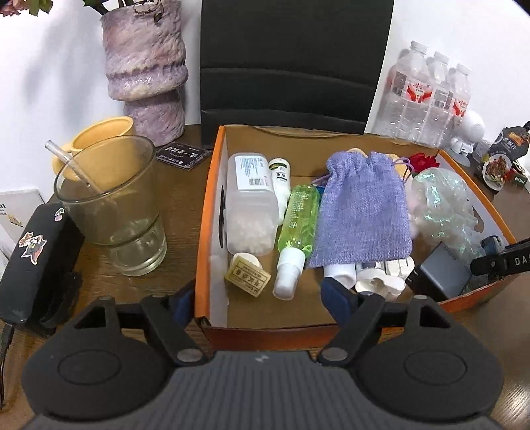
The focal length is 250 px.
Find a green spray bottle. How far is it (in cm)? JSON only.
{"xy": [296, 225], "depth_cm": 22.5}
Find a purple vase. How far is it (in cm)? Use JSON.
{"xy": [145, 66], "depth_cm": 25.7}
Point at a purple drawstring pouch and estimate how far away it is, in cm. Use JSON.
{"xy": [363, 212], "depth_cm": 20.7}
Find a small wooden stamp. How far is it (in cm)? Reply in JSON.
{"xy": [246, 278], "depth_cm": 19.2}
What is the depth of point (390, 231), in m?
0.178
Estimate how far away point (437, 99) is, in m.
0.361
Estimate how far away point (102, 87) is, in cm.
36.2
